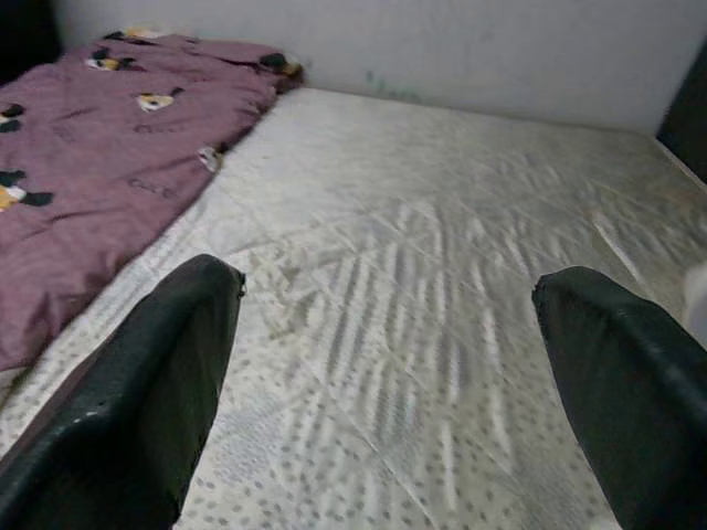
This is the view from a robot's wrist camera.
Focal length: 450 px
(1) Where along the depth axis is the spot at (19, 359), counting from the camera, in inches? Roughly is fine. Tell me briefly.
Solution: Estimated at 19 in.
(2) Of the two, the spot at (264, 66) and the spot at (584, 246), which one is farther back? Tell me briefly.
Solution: The spot at (264, 66), by depth.
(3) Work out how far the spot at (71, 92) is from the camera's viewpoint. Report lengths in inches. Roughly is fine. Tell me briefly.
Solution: 42 in.
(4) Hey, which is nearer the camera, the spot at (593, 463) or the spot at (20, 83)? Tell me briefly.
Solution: The spot at (593, 463) is closest.
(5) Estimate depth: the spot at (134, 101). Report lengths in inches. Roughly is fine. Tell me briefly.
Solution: Roughly 41 in from the viewpoint.
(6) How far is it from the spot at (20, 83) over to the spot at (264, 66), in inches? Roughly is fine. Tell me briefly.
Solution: Close to 23 in.
